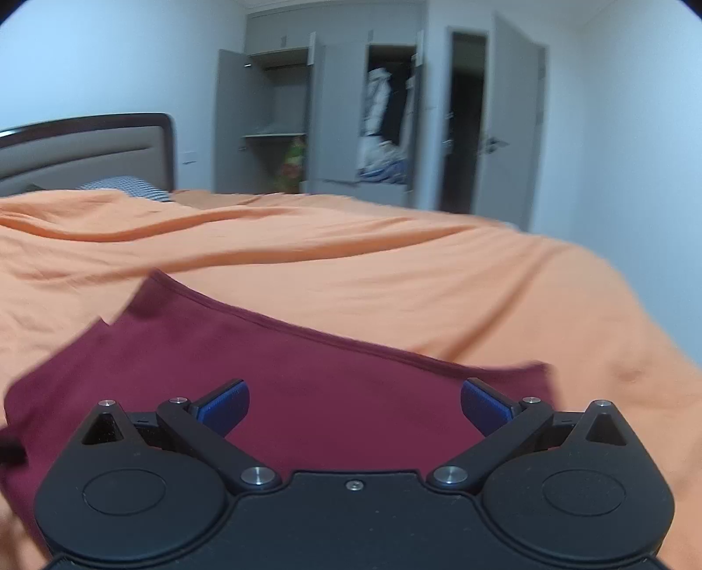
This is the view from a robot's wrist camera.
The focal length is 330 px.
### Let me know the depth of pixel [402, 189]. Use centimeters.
261

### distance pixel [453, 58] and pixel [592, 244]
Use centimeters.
193

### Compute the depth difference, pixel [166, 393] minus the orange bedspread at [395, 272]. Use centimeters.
-28

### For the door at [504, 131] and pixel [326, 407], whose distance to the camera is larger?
door at [504, 131]

